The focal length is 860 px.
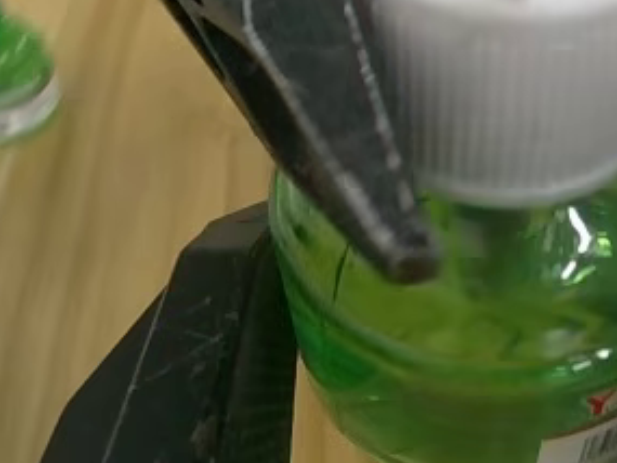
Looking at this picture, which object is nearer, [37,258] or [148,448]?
[148,448]

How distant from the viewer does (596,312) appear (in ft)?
0.218

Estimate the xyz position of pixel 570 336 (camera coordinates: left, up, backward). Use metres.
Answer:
(-0.021, -0.008, -0.067)

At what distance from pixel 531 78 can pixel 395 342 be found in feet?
0.079

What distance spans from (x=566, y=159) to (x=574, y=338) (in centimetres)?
1.5

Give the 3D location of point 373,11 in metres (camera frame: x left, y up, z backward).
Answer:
(-0.005, 0.016, -0.059)

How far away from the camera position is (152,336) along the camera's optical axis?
70 mm

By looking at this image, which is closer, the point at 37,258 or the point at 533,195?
the point at 533,195

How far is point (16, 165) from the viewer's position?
1.078 ft

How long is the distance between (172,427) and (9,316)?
23.7 centimetres

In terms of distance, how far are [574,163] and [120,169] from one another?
0.918ft

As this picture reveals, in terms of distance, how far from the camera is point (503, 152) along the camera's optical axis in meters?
0.061

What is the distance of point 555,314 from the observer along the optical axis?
0.066 metres

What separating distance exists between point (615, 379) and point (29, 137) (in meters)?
0.301

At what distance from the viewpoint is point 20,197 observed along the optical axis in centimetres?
31.8

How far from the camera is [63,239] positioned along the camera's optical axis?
0.305 m

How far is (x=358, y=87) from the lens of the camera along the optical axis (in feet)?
0.200

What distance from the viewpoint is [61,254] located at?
0.988 ft

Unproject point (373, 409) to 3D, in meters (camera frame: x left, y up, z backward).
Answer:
(-0.006, -0.016, -0.076)

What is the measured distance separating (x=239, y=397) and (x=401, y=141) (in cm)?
2.3
